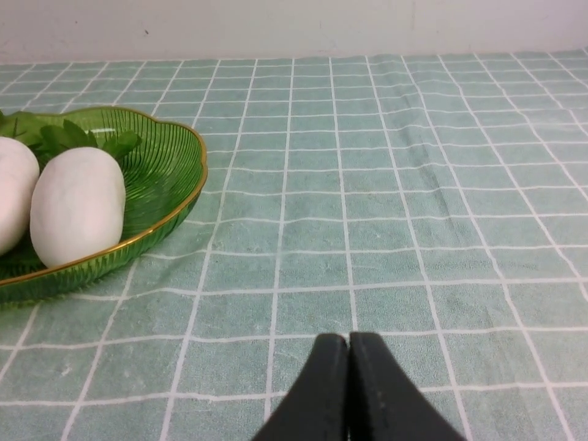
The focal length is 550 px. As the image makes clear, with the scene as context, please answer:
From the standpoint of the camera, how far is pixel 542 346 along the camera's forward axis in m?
0.303

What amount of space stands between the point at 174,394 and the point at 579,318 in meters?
0.235

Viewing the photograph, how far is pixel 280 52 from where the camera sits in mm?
759

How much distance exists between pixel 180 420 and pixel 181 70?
0.545 meters

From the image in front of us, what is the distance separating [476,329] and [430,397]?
0.059 meters

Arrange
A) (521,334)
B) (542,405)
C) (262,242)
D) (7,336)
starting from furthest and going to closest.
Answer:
1. (262,242)
2. (7,336)
3. (521,334)
4. (542,405)

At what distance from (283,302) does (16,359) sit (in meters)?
0.153

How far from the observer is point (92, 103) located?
2.096 ft

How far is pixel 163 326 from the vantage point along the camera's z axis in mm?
333

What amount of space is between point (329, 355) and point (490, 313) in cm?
25.3

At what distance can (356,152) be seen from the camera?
51.6 cm

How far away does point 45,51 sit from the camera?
30.50 inches

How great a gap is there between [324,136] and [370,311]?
0.255m

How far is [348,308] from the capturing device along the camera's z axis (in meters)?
0.338

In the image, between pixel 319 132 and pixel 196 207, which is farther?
pixel 319 132

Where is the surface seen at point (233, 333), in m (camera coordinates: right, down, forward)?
(-0.035, 0.066, 0.327)

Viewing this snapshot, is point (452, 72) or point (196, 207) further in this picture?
point (452, 72)

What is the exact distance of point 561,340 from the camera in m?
0.306

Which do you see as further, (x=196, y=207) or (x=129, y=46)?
(x=129, y=46)

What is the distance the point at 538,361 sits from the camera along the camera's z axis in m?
0.295

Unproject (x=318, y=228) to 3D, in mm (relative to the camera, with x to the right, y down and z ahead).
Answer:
(18, 6, 413)

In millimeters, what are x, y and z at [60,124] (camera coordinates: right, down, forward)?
(-206, -85, 512)

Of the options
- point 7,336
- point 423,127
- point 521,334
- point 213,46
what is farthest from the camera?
point 213,46
